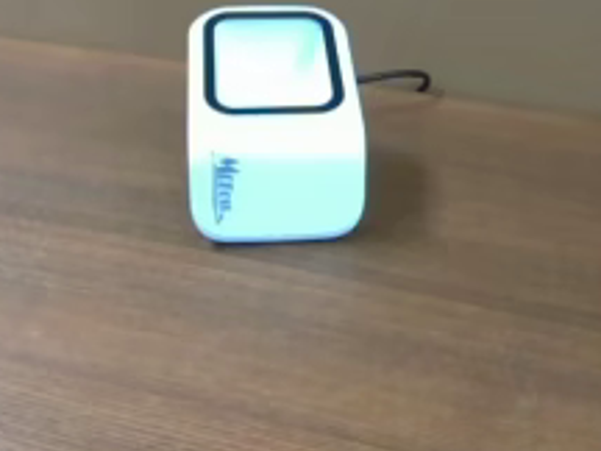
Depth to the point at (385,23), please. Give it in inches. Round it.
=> 24 inches.
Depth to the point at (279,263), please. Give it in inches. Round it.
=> 18 inches.
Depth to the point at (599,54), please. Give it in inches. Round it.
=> 23 inches.
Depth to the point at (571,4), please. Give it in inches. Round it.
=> 22 inches.
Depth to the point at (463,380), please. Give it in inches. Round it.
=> 15 inches.
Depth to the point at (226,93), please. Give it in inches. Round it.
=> 18 inches.
